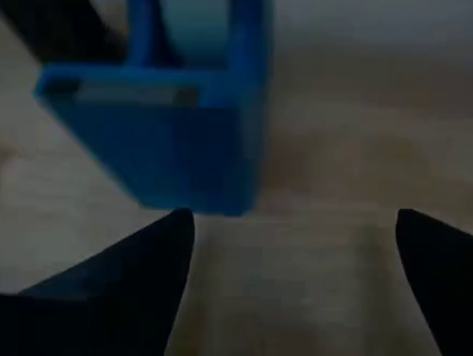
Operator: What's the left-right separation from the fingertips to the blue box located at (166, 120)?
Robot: 32 mm left
